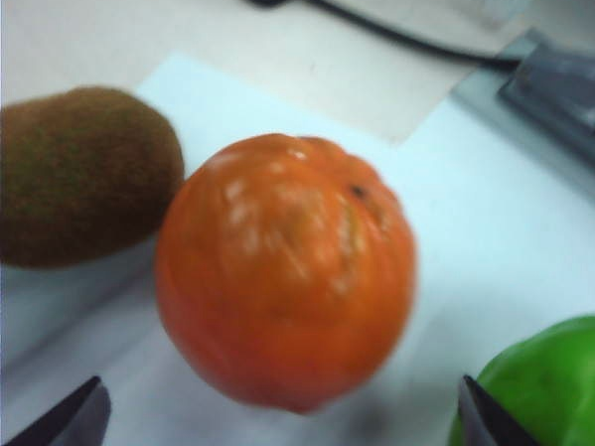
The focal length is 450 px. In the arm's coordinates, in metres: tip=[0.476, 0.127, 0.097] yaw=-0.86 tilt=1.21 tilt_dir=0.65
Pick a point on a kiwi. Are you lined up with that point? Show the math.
Kiwi: at (91, 167)
Where the gripper would land, going straight down: (277, 394)
Error right in the image ≈ -0.060 m
Error up in the image ≈ 0.059 m
Image right, in the arm's axes = (cos(yaw), sin(yaw)) = (cos(-0.86), sin(-0.86)) = (0.652, -0.758)
Image up, in the arm's axes = (-sin(yaw), cos(yaw)) = (0.758, 0.652)
Move = error right · image right + error up · image up = -0.060 · (0.652, -0.758) + 0.059 · (0.758, 0.652) = (0.006, 0.084) m
New position = tip + move = (0.476, 0.127) + (0.006, 0.084) = (0.482, 0.211) m
Length of the move = √(0.006² + 0.084²) = 0.084 m
Lined up (within 0.02 m)? 0.084 ≥ 0.02, so no
